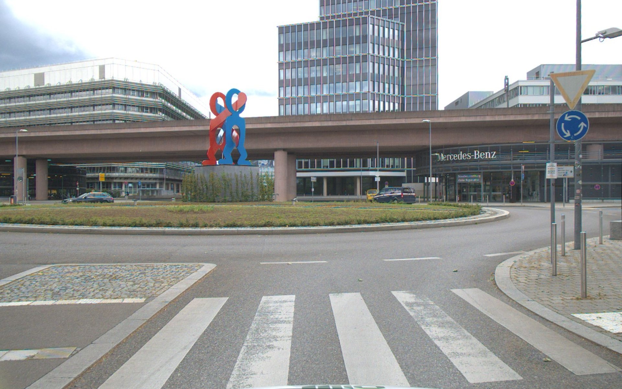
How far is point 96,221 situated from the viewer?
19.6 metres

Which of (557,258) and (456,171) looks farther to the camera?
(456,171)

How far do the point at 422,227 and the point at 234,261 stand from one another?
11070 millimetres

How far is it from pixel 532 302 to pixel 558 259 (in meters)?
4.30

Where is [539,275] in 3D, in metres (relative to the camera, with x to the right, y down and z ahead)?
(3.95, 1.42, 9.25)

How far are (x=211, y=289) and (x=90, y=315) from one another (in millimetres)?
2222

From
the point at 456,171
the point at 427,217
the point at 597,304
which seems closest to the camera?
the point at 597,304

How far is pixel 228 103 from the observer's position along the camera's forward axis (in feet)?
116

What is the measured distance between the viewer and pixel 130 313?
6402 millimetres

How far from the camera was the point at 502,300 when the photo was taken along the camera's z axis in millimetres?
7377

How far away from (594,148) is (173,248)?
6899cm

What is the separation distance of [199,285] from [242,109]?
93.5ft

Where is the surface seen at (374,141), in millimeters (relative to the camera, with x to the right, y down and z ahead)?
(8422, -6960, 76102)

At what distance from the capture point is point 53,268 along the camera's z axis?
1058cm

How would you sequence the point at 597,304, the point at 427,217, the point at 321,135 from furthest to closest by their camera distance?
1. the point at 321,135
2. the point at 427,217
3. the point at 597,304

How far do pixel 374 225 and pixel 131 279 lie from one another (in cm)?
1334

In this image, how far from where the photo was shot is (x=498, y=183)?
235 feet

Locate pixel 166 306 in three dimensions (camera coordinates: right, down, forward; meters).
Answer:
(-1.98, 1.44, 6.91)

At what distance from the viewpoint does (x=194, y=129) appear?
7900cm

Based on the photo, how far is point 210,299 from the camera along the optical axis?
24.5 ft

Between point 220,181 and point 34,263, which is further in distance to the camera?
point 220,181

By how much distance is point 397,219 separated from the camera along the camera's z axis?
22.6 m

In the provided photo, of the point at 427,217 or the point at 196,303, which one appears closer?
the point at 196,303
